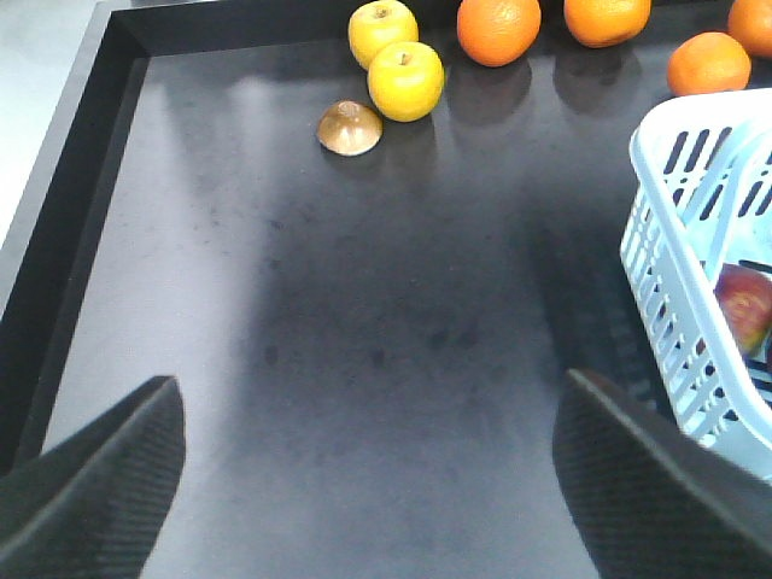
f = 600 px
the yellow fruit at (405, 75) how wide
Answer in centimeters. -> 7.7 cm
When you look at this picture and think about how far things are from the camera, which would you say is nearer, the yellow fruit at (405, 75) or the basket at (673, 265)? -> the basket
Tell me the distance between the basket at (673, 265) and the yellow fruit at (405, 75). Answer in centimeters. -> 32.5 cm
